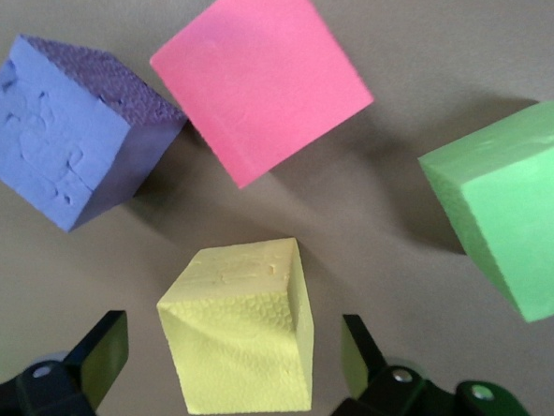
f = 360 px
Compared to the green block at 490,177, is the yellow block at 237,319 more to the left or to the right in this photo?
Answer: left
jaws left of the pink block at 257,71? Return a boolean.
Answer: true
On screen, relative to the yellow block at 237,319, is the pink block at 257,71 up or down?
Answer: up
